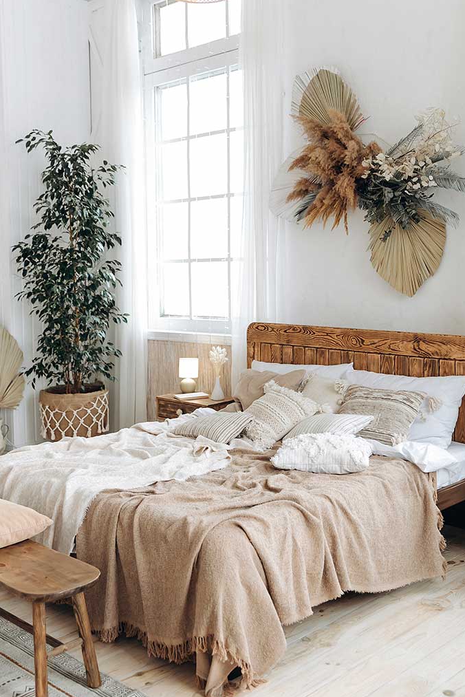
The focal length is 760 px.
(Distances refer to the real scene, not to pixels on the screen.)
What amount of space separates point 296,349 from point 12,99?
285cm

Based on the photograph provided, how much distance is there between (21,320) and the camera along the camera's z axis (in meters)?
5.62

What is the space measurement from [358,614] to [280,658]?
23.9 inches

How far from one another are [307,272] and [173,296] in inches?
50.1

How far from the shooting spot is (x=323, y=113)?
432cm

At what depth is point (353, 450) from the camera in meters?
3.19

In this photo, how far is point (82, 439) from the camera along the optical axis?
3706 millimetres

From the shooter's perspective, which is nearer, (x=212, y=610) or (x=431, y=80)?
(x=212, y=610)

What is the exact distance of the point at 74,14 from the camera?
5785 mm

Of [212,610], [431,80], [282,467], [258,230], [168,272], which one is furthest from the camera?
[168,272]

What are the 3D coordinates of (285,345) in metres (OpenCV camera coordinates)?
(0.31, -0.02, 4.52)

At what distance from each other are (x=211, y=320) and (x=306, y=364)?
101 cm

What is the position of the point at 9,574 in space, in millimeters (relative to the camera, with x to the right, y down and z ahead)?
(-704, 711, 2408)

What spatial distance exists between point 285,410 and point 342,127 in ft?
5.26

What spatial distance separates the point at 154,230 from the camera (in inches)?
218

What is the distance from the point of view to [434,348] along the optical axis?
3.81 metres

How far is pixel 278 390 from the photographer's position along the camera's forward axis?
394 cm

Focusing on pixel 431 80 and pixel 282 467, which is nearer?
pixel 282 467

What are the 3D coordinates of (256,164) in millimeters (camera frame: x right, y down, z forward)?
(151, -1139, 4653)

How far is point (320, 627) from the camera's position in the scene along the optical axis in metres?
2.89

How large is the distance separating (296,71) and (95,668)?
3512 mm

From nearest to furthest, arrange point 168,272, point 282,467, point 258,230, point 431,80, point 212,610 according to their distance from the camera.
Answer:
point 212,610 < point 282,467 < point 431,80 < point 258,230 < point 168,272

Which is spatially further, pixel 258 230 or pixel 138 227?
pixel 138 227
